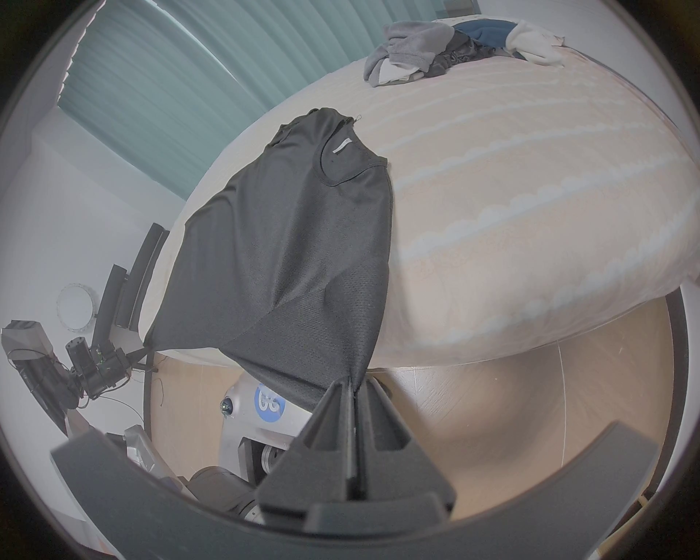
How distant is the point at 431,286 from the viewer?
0.414ft

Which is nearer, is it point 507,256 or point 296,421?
point 507,256

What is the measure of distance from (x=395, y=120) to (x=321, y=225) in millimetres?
199

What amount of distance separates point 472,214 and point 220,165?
1131mm

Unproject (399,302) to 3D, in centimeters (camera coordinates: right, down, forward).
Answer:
(3.7, 1.7, 13.6)

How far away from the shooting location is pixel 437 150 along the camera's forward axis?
0.165m

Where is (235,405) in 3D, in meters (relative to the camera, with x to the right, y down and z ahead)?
(-0.273, 0.302, 0.360)

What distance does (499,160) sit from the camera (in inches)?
5.00

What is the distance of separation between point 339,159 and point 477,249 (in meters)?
0.202

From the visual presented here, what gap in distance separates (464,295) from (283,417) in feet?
1.215

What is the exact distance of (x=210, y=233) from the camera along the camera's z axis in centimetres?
34.1

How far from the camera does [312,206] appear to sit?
0.212 metres

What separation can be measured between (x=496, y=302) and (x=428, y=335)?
5.4 cm

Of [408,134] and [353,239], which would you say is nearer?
[353,239]

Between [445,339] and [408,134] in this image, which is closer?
[445,339]

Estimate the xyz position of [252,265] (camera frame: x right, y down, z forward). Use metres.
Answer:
(-0.128, -0.018, 0.233)

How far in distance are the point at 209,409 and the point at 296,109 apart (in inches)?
58.63

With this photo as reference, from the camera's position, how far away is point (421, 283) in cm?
12.9

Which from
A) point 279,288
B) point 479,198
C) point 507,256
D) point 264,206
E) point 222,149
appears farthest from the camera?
point 222,149

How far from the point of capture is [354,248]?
6.42 inches

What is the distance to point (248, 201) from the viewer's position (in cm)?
29.7

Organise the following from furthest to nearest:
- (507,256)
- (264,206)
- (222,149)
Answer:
(222,149) → (264,206) → (507,256)

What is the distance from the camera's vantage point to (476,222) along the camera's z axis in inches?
4.78
